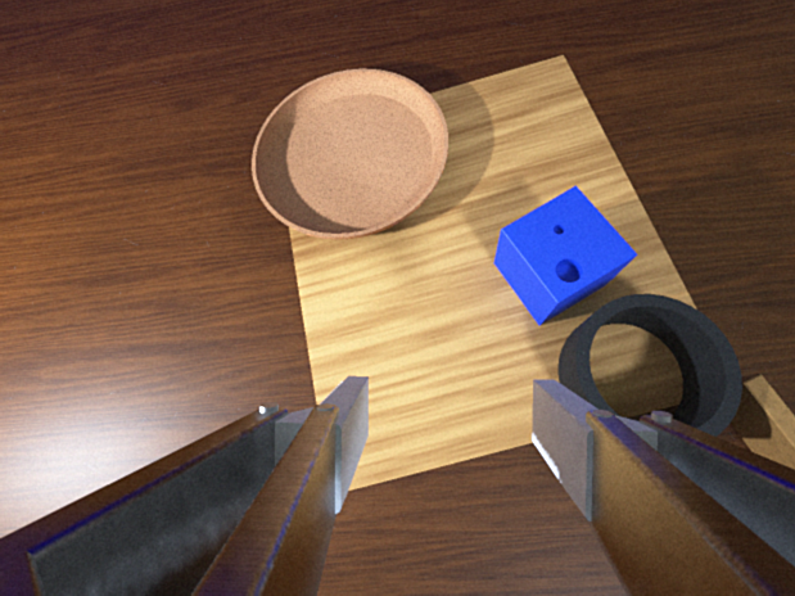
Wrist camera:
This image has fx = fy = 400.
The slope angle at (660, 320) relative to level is 90 degrees.
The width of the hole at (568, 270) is 16 millimetres.
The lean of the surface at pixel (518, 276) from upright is 0 degrees.
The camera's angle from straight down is 19 degrees.
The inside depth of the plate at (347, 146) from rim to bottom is 16 millimetres.
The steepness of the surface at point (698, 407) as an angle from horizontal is 90 degrees.
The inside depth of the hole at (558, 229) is 6 millimetres.
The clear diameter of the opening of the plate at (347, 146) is 172 millimetres.
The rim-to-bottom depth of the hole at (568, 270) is 10 millimetres.
